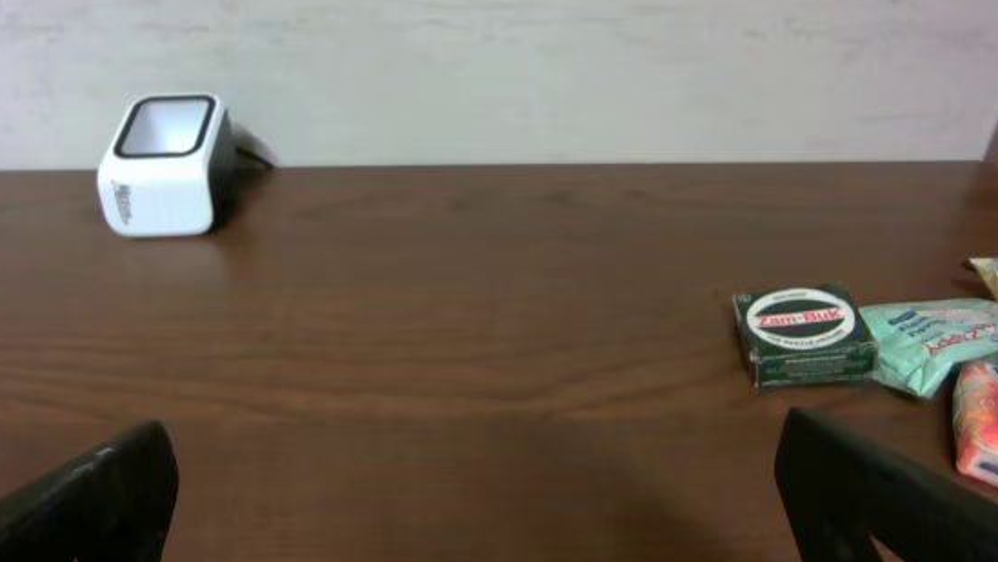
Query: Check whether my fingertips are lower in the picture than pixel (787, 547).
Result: No.
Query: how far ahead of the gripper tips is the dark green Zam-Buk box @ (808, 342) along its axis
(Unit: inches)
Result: In the pointing direction, the distance still to close between the jaws and the dark green Zam-Buk box @ (808, 342) is 8.3 in.
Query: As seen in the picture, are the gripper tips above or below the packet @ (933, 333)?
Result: The gripper tips appear below the packet @ (933, 333) in the picture.
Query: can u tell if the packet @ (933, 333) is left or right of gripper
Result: For alignment with the packet @ (933, 333), the direction of travel is right.
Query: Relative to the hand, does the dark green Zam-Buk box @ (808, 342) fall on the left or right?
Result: For alignment with the dark green Zam-Buk box @ (808, 342), the direction of travel is right.
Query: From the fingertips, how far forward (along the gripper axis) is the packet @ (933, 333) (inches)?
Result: Moving straight along its axis, the tool tip reaches the level of the packet @ (933, 333) after 8.6 in.
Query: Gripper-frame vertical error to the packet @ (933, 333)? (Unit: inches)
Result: In the end effector's frame, the vertical correction needed to align with the packet @ (933, 333) is 4.4 in down.
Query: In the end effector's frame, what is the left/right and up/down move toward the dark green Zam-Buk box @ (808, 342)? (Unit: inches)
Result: Aligning the claw with the dark green Zam-Buk box @ (808, 342) in the gripper's own frame takes 7.6 in right and 4.4 in down.
